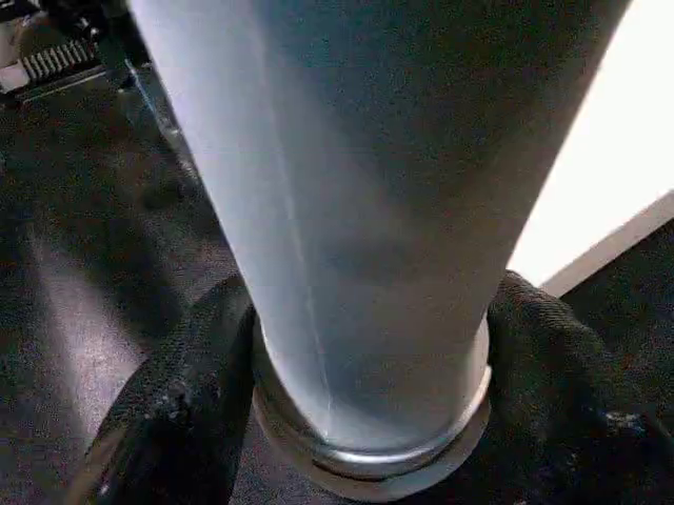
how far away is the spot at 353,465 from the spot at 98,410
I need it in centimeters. approx. 10.5 centimeters
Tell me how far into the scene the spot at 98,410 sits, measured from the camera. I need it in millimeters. approx. 145 millimeters
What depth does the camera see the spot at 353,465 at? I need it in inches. approx. 3.4 inches
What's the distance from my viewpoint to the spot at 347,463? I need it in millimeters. approx. 87 millimeters
